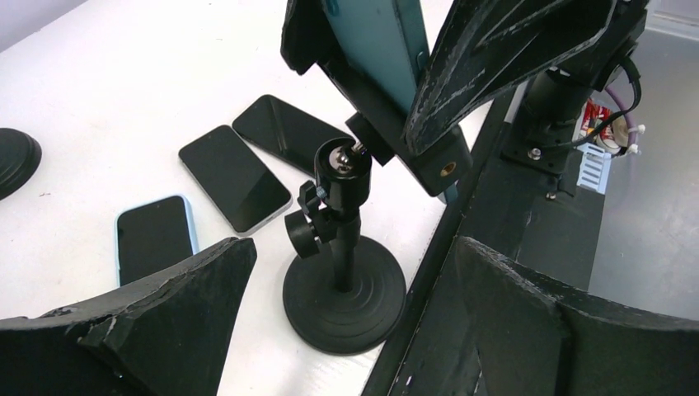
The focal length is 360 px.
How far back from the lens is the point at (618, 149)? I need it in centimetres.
Roughly 41.3 centimetres.
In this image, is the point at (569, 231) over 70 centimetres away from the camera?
no
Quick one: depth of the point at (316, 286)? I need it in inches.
The point at (316, 286) sits about 13.1 inches away.
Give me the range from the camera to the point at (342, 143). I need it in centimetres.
18.5 centimetres or so.
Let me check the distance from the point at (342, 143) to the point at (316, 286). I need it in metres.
approx 0.185 metres
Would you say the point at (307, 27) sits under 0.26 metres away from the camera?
yes
